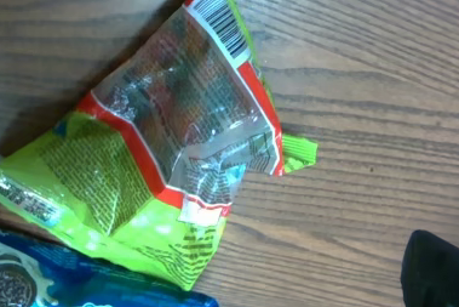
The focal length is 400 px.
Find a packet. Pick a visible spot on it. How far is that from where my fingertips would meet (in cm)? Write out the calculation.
Where the fingertips would meet: at (186, 252), depth ≈ 9.5 cm
Packet: at (124, 180), depth ≈ 20.2 cm
Ahead = object depth - fingertip depth = 20.2 - 9.5 = 10.7 cm
Right of the fingertips ≈ -3.3 cm
Down from the fingertips ≈ 0.0 cm
Straight-line distance = √(ahead² + right² + down²) = √(10.7² + (-3.3)² + 0.0²) = 11.2 cm
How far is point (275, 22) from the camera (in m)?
0.225
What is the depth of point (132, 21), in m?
0.212
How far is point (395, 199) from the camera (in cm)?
28.2
